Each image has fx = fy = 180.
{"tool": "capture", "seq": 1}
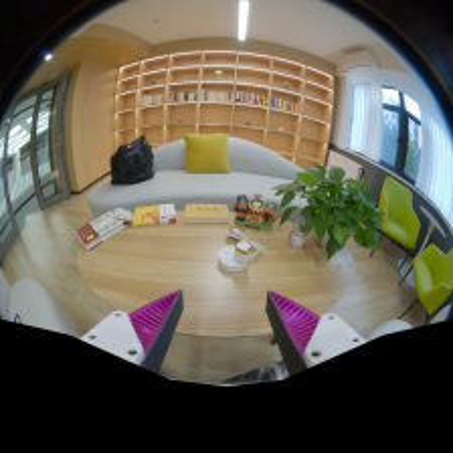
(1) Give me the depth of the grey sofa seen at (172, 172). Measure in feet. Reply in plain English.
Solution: It's roughly 4.8 feet from the lens.
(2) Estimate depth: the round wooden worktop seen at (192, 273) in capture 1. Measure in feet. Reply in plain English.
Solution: Its depth is about 1.7 feet.
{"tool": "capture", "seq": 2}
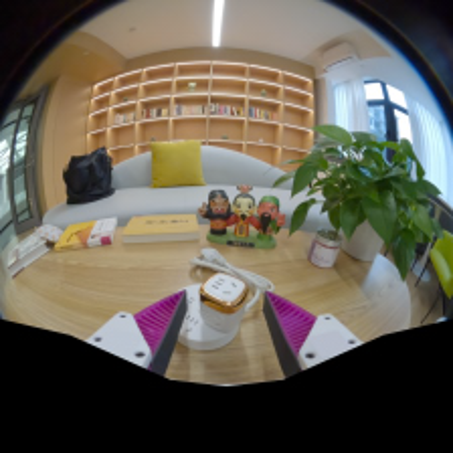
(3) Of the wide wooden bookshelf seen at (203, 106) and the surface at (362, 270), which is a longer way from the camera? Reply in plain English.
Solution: The more distant is the wide wooden bookshelf seen at (203, 106).
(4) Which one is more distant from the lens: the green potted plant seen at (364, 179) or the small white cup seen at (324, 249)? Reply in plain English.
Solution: The small white cup is deeper.
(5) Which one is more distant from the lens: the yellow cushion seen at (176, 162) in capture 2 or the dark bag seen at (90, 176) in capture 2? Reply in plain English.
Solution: The yellow cushion is the farther one.
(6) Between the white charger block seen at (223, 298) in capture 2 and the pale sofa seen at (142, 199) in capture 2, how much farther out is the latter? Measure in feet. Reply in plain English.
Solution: Depth difference is 2.5 feet.
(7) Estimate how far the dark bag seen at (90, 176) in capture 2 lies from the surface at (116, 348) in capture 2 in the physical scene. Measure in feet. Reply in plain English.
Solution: I get 3.7 feet.
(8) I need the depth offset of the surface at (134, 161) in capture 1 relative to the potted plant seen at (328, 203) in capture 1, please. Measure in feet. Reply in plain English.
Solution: About 1.9 feet further away.
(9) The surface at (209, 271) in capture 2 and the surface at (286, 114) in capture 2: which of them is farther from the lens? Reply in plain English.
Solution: The surface at (286, 114) in capture 2 is further.
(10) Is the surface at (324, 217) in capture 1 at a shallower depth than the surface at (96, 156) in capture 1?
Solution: Yes.
